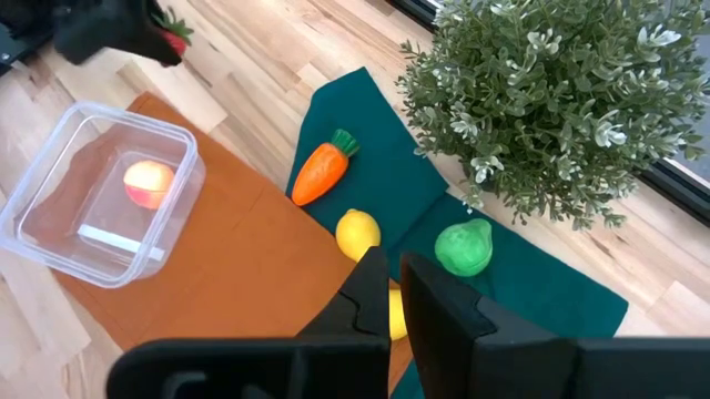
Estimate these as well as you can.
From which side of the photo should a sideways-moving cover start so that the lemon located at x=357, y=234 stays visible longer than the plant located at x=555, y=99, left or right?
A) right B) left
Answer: A
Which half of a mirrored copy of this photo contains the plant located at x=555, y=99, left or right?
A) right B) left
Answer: B
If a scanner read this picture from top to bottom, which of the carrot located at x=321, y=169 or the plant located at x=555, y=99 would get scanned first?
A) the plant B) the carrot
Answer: A
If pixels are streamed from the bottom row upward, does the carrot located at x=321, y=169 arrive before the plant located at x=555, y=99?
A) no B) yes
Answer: B
